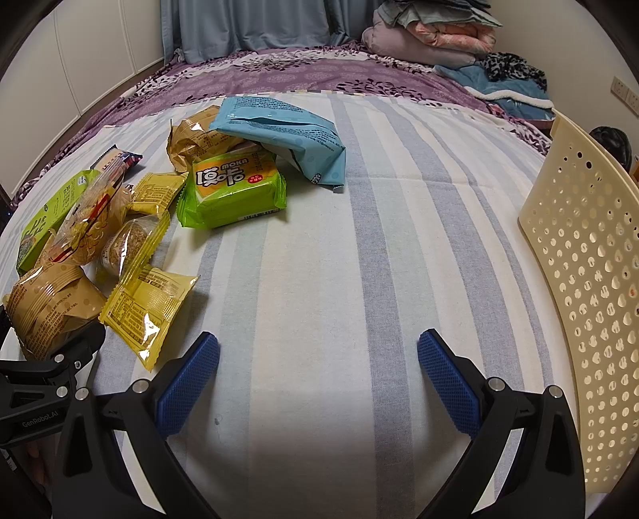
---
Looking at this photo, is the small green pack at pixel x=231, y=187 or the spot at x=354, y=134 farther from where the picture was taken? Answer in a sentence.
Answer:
That would be the spot at x=354, y=134.
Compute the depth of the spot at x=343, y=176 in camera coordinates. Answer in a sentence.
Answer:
It's about 167 millimeters away.
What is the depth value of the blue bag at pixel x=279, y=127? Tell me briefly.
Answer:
Maybe 146 millimeters.
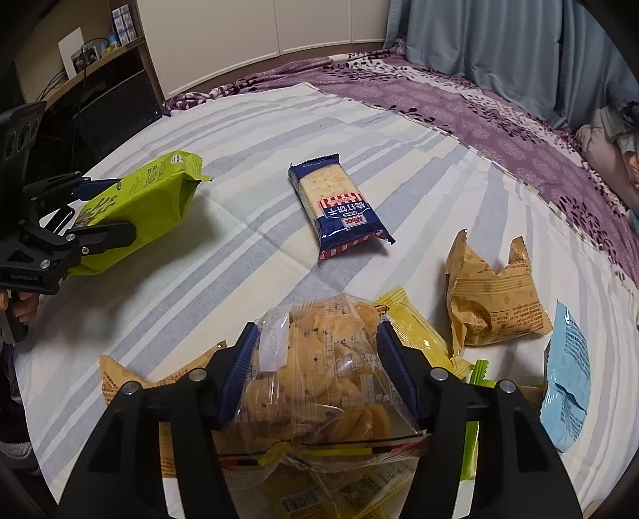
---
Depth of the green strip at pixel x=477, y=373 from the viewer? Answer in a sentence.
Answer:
I'd estimate 106 millimeters.
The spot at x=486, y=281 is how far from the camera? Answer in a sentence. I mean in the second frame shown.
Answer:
The spot at x=486, y=281 sits about 120 millimeters away.
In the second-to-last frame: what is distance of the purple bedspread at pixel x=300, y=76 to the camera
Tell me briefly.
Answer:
Around 612 millimeters.
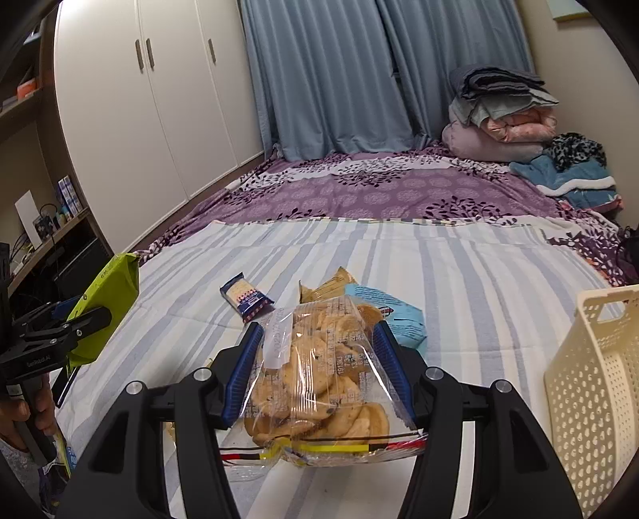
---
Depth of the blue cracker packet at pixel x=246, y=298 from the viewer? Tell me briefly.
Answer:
Maybe 367 millimeters.
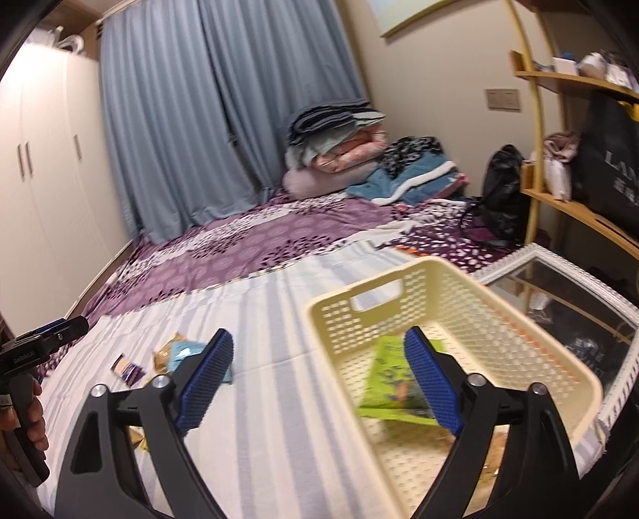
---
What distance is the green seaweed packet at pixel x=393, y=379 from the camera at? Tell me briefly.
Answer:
205 millimeters from the camera.
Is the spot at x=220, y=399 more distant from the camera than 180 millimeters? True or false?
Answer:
True
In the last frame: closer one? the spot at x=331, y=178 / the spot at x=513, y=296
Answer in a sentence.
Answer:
That's the spot at x=513, y=296.
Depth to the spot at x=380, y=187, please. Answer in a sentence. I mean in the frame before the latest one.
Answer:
The camera is 904 millimeters from the spot at x=380, y=187.
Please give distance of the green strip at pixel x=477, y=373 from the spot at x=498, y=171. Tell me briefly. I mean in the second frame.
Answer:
Looks like 460 millimeters.
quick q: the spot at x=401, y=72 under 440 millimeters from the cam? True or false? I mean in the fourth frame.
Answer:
False
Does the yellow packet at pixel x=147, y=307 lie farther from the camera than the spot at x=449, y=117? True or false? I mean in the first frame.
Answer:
False
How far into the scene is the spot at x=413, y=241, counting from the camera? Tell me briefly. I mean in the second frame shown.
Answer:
Estimated at 189 millimeters.
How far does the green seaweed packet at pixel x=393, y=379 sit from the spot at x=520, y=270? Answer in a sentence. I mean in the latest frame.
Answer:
They're about 424 millimeters apart.
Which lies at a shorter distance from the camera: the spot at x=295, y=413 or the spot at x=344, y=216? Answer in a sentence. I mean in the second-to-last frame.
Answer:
The spot at x=295, y=413 is nearer.
